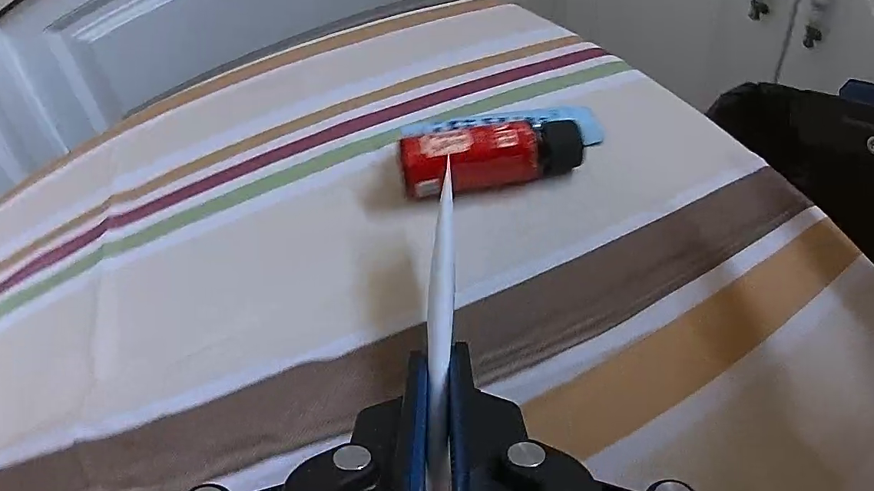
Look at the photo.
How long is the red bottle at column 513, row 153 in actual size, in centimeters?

7.0

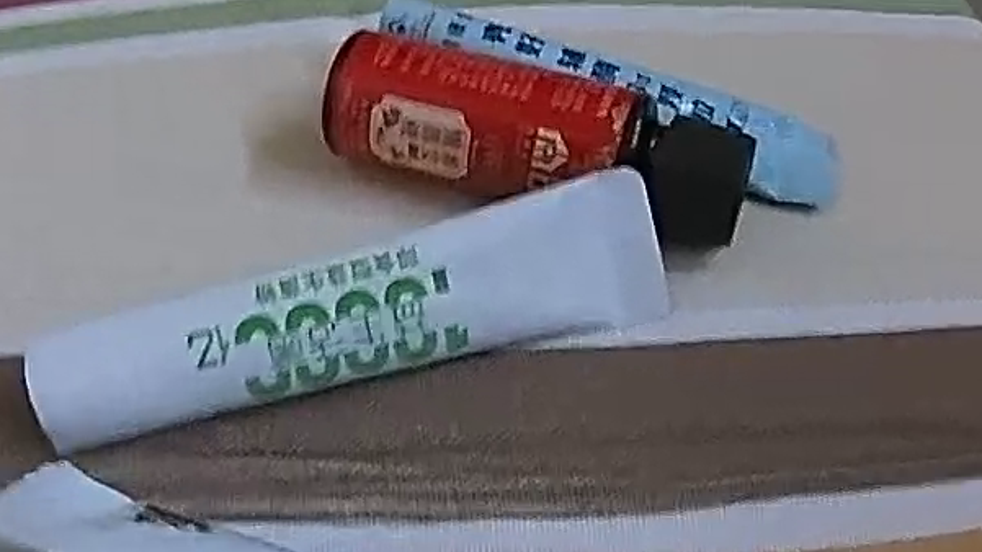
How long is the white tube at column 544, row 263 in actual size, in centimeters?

9.6

